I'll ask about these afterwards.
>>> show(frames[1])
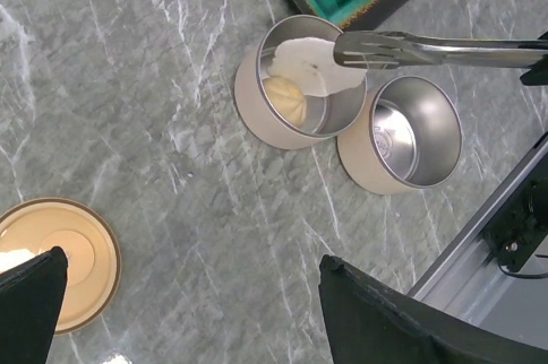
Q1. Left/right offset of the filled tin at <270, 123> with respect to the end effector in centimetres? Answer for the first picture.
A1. 5.9 right

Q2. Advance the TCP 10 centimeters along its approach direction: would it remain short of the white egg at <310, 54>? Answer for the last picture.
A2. Yes.

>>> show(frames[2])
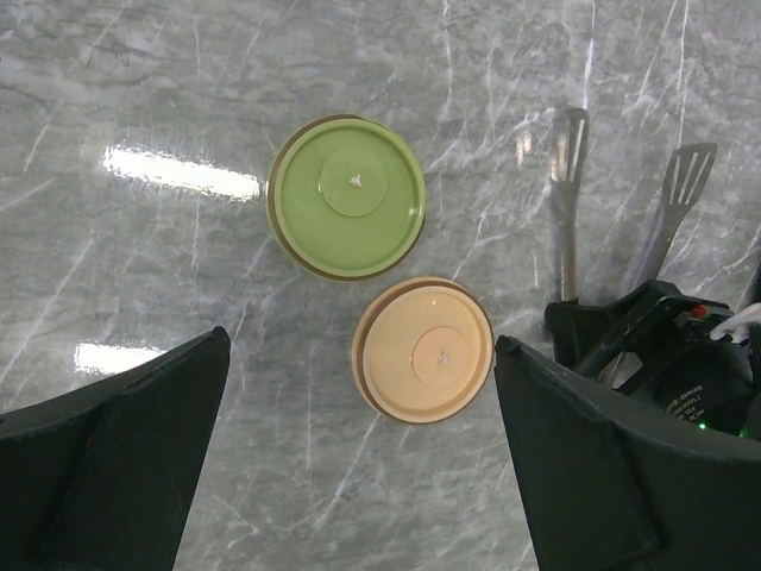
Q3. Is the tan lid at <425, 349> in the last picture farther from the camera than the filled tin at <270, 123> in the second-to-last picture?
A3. No.

